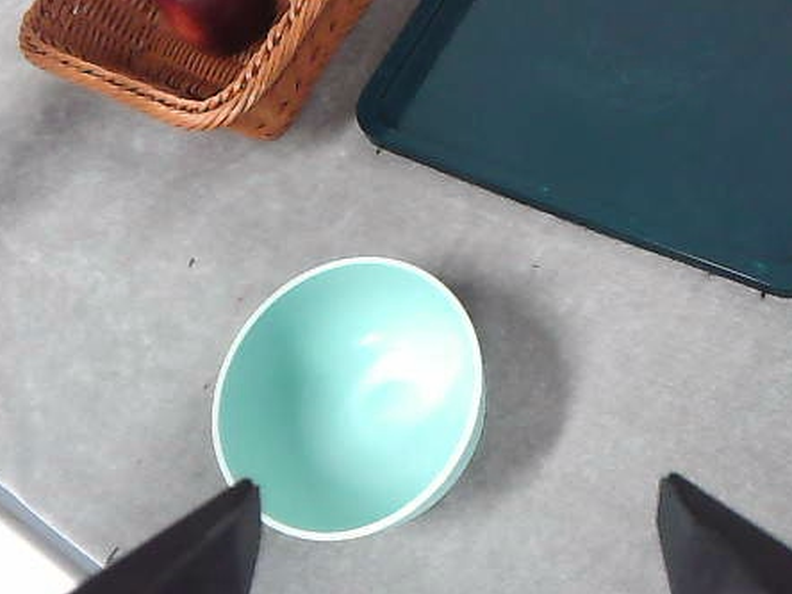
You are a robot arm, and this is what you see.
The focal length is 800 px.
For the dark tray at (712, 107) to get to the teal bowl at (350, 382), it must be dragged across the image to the left.
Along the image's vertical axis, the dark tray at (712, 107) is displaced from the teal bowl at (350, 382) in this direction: up.
